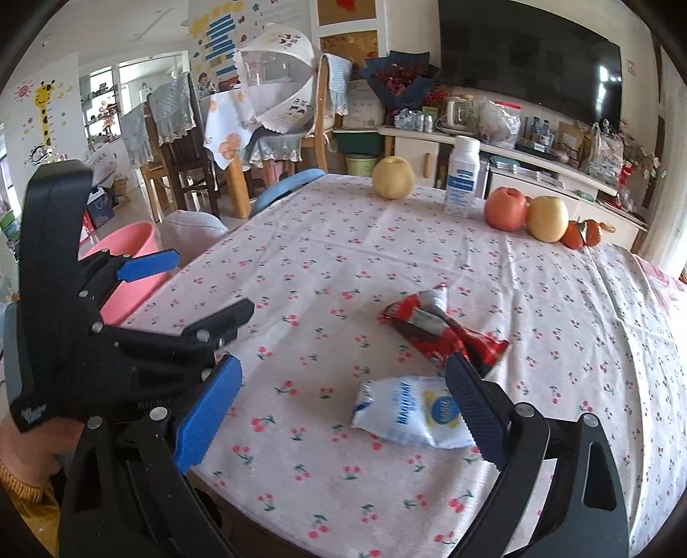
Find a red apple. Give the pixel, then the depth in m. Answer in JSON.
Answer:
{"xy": [507, 208], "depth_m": 0.344}

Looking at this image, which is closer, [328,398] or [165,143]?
[328,398]

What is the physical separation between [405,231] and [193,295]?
30.0cm

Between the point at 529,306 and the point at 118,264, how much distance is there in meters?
0.393

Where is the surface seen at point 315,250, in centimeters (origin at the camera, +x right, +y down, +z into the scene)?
(-3.9, -4.4, 34.3)

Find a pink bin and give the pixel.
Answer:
(125, 249)

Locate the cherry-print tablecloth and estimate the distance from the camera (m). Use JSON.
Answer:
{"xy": [326, 258], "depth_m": 0.329}

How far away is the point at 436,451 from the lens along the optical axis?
149mm

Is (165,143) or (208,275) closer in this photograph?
(208,275)

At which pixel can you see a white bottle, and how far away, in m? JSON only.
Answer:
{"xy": [462, 180], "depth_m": 0.370}

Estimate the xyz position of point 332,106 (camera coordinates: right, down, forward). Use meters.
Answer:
(-0.073, -0.995, 1.237)

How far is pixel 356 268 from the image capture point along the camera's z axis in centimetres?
30.9

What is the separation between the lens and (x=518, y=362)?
0.196m

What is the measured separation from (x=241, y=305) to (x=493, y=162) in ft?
4.842

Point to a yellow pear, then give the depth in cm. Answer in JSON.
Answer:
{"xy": [393, 178], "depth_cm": 43.0}

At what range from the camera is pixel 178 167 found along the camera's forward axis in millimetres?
1276

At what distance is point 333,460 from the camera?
0.150m

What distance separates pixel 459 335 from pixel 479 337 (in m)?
0.017

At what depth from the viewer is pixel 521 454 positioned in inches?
1.86

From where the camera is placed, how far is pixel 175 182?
135.0 cm

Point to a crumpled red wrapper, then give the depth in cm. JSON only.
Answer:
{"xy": [442, 331], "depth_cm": 19.9}

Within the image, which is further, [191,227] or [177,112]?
[177,112]

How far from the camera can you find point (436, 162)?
127.0cm
